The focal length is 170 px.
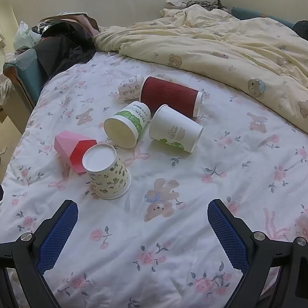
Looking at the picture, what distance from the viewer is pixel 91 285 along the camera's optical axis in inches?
6.10

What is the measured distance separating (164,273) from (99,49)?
1088mm

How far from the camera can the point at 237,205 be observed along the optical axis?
0.215 metres

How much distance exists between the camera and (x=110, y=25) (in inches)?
46.45

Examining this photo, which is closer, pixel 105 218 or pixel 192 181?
pixel 105 218

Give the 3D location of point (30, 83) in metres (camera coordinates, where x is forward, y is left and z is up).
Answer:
(0.485, 0.469, 0.274)

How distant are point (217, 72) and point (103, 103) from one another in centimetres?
33.3

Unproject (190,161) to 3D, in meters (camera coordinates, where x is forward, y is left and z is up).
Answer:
(0.288, -0.063, -0.012)

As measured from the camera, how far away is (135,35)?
0.656 metres

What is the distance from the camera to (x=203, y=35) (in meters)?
0.638

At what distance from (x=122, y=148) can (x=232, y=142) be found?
0.210m

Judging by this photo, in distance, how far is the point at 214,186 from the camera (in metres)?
0.247

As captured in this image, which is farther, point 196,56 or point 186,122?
point 196,56

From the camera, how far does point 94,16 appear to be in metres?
1.089

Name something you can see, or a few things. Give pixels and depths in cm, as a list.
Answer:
- cartoon-print cup (108,175): 22.7 cm
- pink cup (73,150): 25.7 cm
- white cup (176,129): 27.4 cm
- small patterned cup (130,87): 40.4 cm
- dark red cup (171,96): 33.5 cm
- green-banded cup (129,126): 28.2 cm

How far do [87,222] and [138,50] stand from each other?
638 millimetres

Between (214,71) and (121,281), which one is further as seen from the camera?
(214,71)

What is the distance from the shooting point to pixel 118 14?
1128 millimetres
